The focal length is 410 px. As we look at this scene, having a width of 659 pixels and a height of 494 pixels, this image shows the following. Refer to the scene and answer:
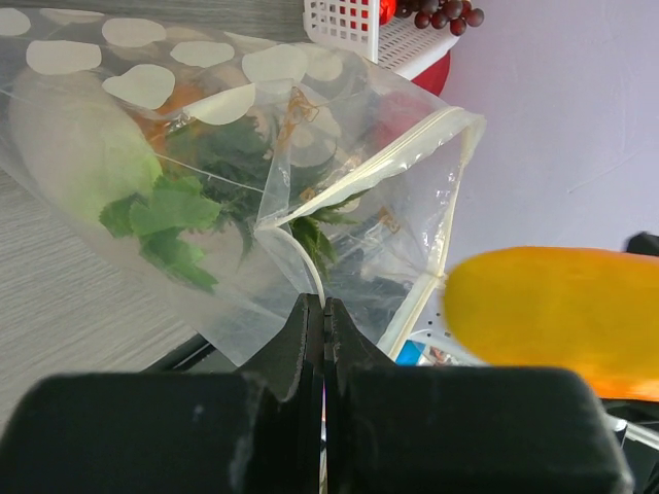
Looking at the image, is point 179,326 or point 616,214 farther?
point 616,214

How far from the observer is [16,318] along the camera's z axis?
277mm

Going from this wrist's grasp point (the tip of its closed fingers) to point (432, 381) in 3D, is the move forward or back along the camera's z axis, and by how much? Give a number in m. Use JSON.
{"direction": "back", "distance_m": 0.115}

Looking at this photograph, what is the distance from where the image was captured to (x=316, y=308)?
12.2 cm

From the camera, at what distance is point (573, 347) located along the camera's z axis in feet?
0.491

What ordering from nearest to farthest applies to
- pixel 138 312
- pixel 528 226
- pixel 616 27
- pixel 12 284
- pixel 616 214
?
pixel 12 284 < pixel 138 312 < pixel 616 27 < pixel 616 214 < pixel 528 226

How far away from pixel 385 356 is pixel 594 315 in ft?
0.354

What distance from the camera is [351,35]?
371 millimetres

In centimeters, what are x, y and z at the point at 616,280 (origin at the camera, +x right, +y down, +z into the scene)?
(10.7, 1.2, 15.0)

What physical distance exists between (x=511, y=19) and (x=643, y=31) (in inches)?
7.52

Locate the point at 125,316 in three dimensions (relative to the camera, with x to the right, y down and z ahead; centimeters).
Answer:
(-18.1, 5.9, 35.5)

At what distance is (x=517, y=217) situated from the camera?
2.626ft

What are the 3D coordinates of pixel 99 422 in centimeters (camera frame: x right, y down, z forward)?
(-1.8, 1.3, 3.1)

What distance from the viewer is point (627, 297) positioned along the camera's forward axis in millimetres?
147

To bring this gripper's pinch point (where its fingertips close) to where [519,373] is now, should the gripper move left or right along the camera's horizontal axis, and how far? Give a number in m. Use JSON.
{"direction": "right", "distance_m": 0.019}

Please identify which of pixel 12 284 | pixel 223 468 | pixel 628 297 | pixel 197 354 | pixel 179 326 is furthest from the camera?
pixel 197 354

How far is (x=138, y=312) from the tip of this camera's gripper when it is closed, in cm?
28.0

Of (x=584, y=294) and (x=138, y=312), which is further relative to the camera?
(x=138, y=312)

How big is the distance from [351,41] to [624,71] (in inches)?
20.41

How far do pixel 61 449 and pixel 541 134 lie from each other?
2.723 ft

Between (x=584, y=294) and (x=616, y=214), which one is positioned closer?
(x=584, y=294)

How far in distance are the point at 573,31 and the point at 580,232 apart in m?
0.344

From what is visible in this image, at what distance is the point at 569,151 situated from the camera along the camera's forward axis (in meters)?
0.709

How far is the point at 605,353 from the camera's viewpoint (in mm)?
147

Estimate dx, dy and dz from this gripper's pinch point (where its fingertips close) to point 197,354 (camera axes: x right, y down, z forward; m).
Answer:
(-0.151, 0.104, 0.319)

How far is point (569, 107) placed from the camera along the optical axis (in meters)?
0.685

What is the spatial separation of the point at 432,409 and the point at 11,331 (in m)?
0.338
